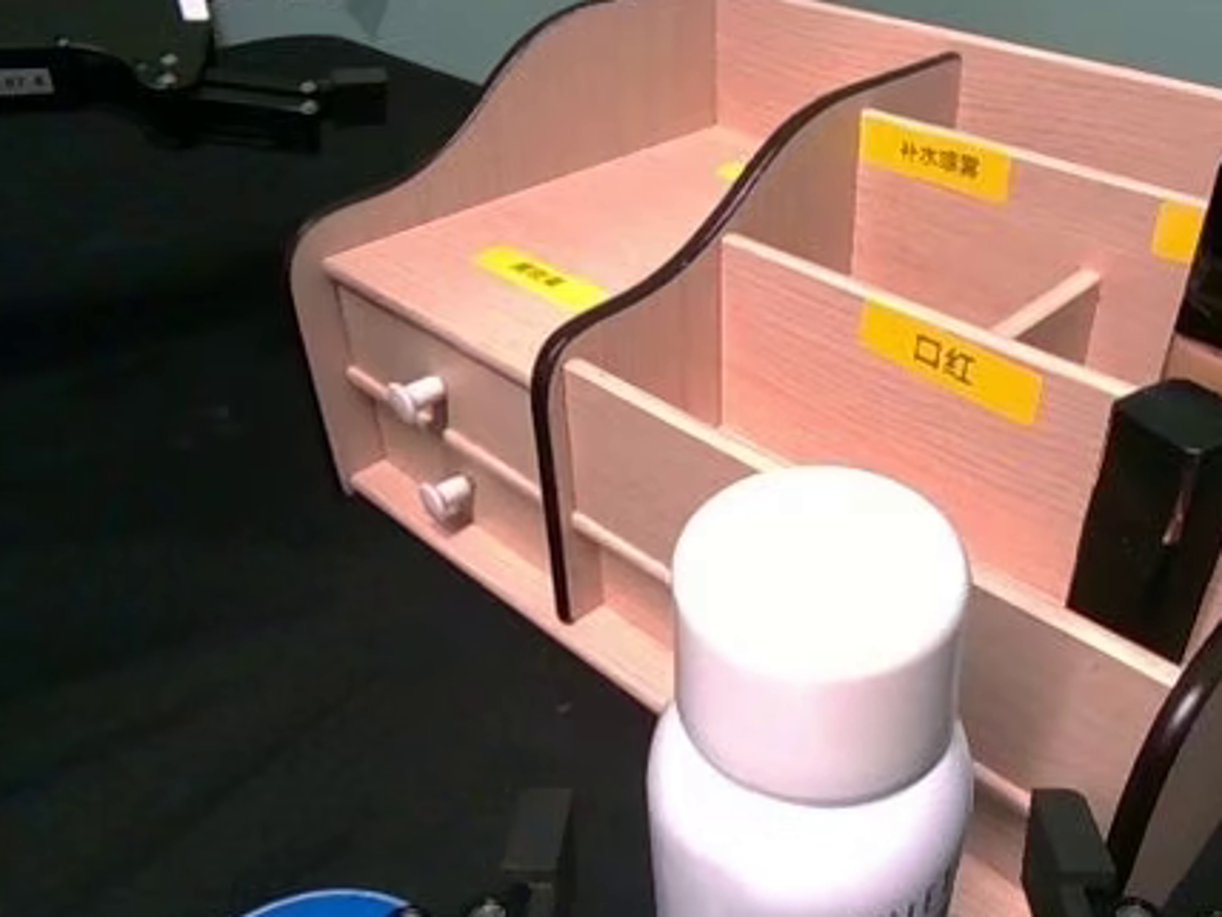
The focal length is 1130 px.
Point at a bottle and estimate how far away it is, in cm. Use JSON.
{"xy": [809, 761], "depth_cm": 12.0}
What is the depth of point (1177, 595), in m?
0.209
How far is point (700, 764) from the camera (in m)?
0.130
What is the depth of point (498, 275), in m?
0.328
